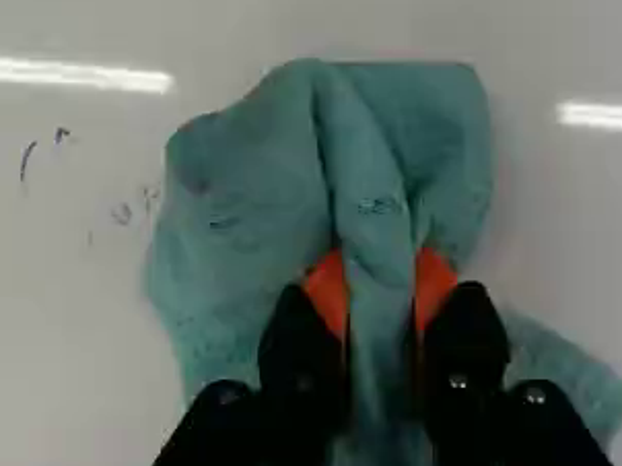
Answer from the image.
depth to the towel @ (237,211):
18.8cm
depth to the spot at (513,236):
20.7cm
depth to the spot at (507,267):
20.7cm
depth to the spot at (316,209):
18.1cm
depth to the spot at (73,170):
23.8cm
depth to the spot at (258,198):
18.7cm
